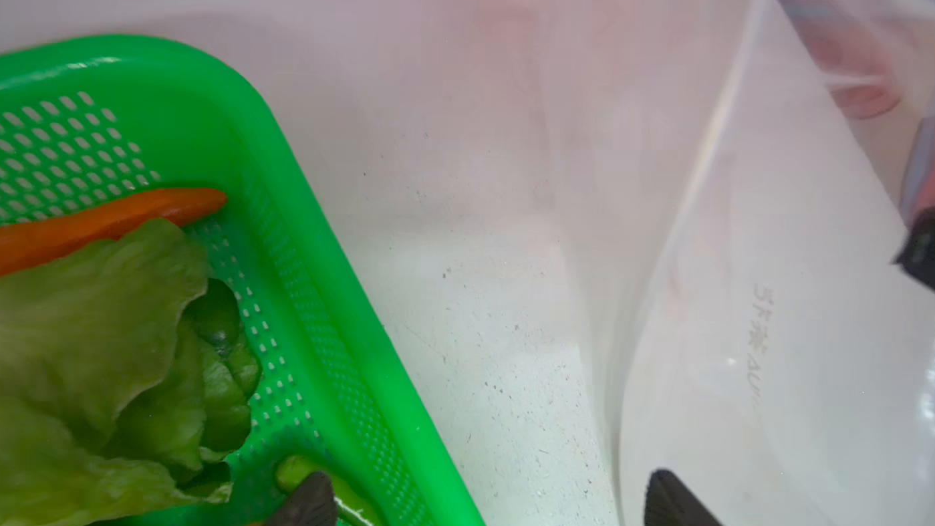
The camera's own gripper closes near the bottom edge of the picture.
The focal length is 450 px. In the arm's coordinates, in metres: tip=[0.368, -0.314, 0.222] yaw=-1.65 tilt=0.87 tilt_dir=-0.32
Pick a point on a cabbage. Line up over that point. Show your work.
Cabbage: at (1, 447)
Where the gripper would land: (412, 466)
Offset right in the image ≈ -0.142 m
Offset up in the image ≈ 0.010 m
Image right, in the arm's axes = (cos(yaw), sin(yaw)) = (cos(-1.65), sin(-1.65)) = (-0.079, -0.997)
Image up, in the arm's axes = (-sin(yaw), cos(yaw)) = (0.997, -0.079)
Move = offset right · image right + offset up · image up = -0.142 · (-0.079, -0.997) + 0.010 · (0.997, -0.079) = (0.021, 0.141) m
Goal = tip + move = (0.368, -0.314) + (0.021, 0.141) = (0.389, -0.173) m
Length of the move = √(0.021² + 0.141²) = 0.143 m
Already lined up (within 0.02 m)? 0.143 ≥ 0.02, so no
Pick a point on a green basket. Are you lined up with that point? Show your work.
Green basket: at (37, 132)
Where the gripper would land: (412, 466)
Offset right in the image ≈ -0.187 m
Offset up in the image ≈ 0.141 m
Image right, in the arm's axes = (cos(yaw), sin(yaw)) = (cos(-1.65), sin(-1.65)) = (-0.079, -0.997)
Image up, in the arm's axes = (-sin(yaw), cos(yaw)) = (0.997, -0.079)
Move = offset right · image right + offset up · image up = -0.187 · (-0.079, -0.997) + 0.141 · (0.997, -0.079) = (0.155, 0.175) m
Goal = tip + move = (0.368, -0.314) + (0.155, 0.175) = (0.523, -0.139) m
Length of the move = √(0.155² + 0.175²) = 0.234 m
Lined up (within 0.02 m)? 0.234 ≥ 0.02, so no
